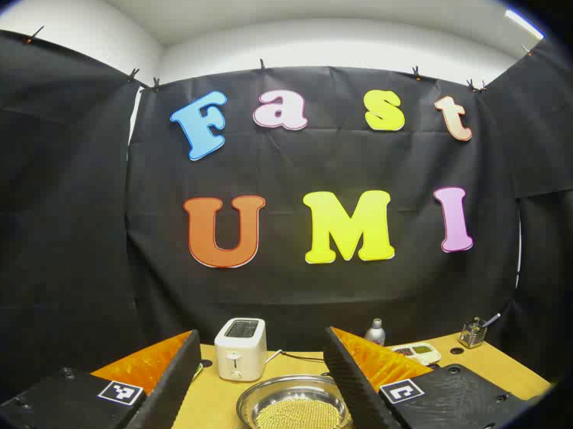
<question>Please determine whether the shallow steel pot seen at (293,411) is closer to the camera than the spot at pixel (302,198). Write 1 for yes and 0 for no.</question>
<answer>1</answer>
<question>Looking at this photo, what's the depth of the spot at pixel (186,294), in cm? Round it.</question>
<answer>around 82 cm</answer>
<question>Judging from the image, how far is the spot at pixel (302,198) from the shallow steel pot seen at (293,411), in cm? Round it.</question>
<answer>around 78 cm</answer>
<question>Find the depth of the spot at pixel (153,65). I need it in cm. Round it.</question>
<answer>around 121 cm</answer>
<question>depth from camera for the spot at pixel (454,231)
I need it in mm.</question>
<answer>around 827 mm</answer>
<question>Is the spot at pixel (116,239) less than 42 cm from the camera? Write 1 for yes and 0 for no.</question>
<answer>0</answer>
